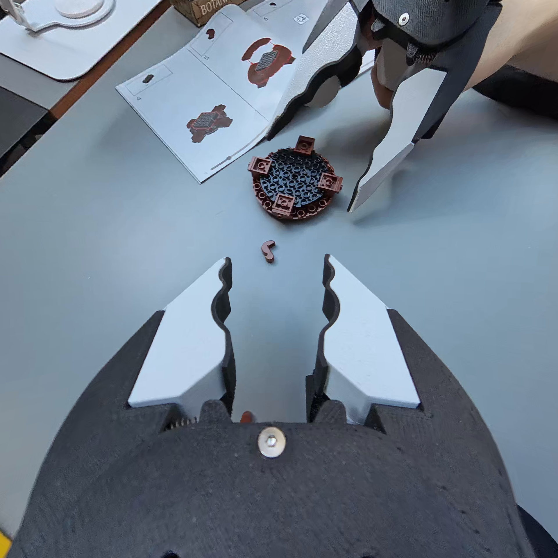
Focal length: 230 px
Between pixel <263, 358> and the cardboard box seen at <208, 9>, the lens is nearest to pixel <263, 358>.
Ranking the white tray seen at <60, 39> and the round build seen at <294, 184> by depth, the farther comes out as the white tray.
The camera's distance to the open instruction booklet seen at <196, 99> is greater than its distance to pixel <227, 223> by 43 mm.
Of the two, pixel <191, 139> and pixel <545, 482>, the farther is pixel <191, 139>.
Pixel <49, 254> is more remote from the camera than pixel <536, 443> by 53 mm.
